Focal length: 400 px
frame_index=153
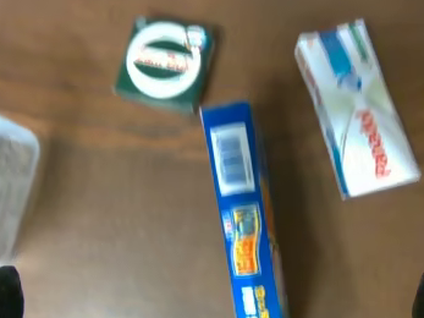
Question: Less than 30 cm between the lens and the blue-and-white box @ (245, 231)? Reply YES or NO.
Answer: YES

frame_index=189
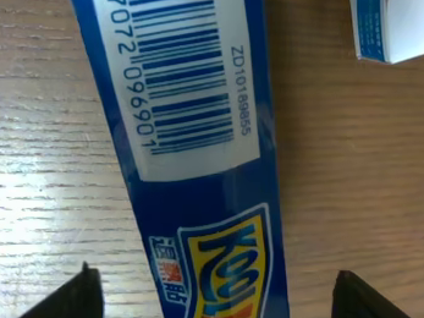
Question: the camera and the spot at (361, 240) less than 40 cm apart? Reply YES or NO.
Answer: YES

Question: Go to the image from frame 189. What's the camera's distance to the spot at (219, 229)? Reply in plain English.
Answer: It's about 8.8 cm away.

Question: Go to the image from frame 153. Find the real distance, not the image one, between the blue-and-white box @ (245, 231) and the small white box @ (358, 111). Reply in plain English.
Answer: They're about 13.2 cm apart.

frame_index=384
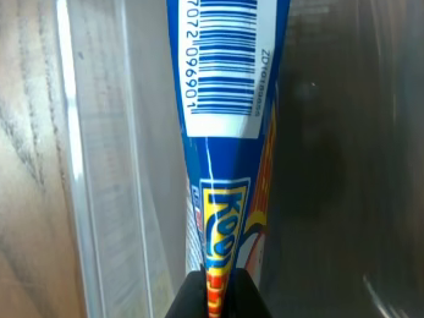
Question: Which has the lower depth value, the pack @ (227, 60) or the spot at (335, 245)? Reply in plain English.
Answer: The pack @ (227, 60) is closer to the camera.

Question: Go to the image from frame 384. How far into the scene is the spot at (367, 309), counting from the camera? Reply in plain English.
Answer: Maybe 19.8 cm.

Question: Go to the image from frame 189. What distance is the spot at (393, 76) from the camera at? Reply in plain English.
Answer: The camera is 16.7 cm from the spot at (393, 76).

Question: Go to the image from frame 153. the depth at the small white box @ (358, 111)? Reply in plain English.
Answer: Roughly 27.4 cm from the viewpoint.

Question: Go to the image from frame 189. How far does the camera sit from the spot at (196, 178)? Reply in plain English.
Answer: I'd say 8.4 cm.

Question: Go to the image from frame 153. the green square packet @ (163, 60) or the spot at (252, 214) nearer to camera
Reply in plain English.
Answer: It's the spot at (252, 214).

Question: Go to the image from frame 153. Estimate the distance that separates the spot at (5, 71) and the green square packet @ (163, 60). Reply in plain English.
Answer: My estimate is 14.4 cm.

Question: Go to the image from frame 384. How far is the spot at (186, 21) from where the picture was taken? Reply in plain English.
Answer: I'd say 7.7 cm.

